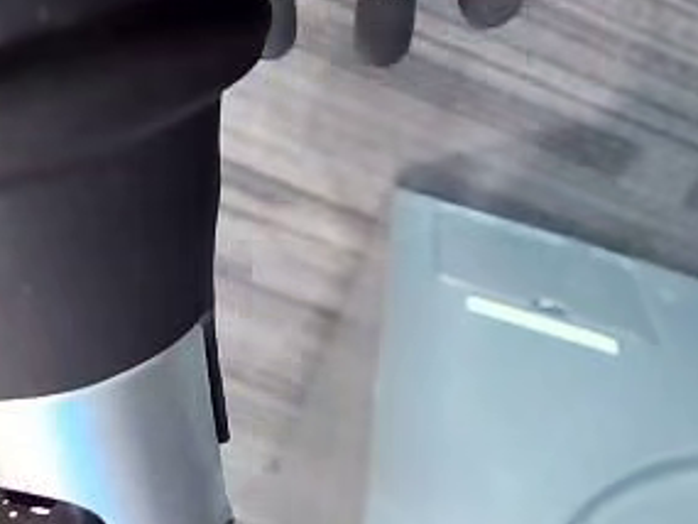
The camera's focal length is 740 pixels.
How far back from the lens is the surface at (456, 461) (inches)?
13.6 inches from the camera.
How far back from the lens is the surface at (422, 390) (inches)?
14.7 inches from the camera.
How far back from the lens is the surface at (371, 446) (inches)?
13.2 inches from the camera.
